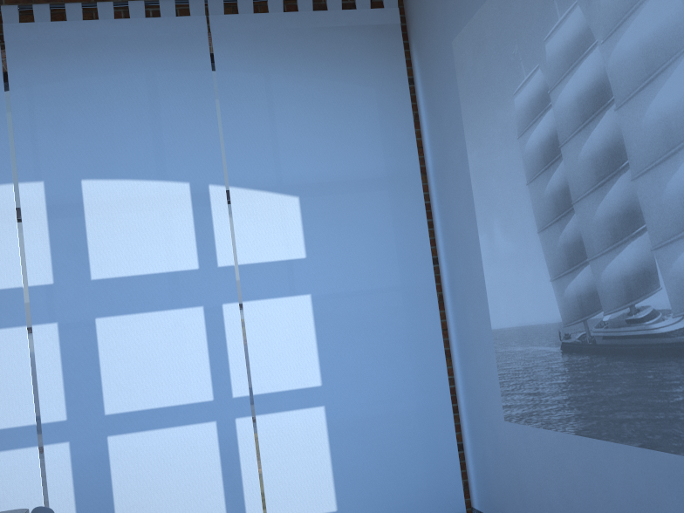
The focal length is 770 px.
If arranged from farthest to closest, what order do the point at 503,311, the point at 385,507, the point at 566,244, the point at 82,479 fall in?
the point at 385,507 → the point at 82,479 → the point at 503,311 → the point at 566,244

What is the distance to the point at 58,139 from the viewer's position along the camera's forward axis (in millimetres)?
5039

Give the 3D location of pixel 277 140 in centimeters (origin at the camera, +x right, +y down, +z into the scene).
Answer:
(-45, -80, 533)

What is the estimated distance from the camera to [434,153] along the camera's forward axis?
5381mm

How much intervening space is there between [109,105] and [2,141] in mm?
717

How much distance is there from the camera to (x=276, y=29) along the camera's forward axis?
543 centimetres

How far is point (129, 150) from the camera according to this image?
5.12 m

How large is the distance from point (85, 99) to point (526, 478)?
365 cm

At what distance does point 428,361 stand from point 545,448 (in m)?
1.34

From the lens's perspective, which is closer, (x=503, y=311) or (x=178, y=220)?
(x=503, y=311)

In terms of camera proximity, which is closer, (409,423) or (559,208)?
(559,208)

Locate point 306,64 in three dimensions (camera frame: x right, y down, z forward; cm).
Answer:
(-25, -133, 544)

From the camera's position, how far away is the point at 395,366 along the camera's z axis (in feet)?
17.3

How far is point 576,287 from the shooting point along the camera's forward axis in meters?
3.65

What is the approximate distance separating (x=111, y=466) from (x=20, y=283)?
1.30 meters

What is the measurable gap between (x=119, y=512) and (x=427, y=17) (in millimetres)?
3810

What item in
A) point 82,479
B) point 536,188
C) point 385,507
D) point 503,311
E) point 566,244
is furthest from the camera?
point 385,507

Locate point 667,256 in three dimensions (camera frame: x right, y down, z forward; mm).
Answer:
(1238, 2, 2959)

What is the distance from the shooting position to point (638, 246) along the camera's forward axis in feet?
10.3

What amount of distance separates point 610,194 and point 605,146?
8.0 inches

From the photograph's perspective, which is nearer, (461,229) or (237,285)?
(461,229)

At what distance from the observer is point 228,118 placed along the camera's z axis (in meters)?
5.28

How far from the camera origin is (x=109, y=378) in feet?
16.1
